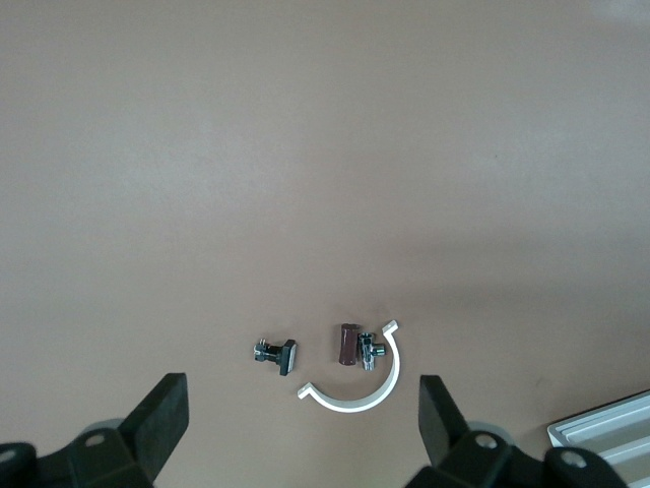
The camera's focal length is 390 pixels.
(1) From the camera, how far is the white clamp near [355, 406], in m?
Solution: 0.645 m
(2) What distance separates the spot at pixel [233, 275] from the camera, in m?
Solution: 0.634 m
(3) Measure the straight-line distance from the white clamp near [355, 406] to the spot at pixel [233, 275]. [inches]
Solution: 11.6 in
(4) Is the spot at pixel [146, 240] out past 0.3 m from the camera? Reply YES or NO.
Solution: YES
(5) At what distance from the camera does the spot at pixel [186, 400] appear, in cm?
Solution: 15.8 cm
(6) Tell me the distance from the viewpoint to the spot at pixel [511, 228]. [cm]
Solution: 62.7 cm
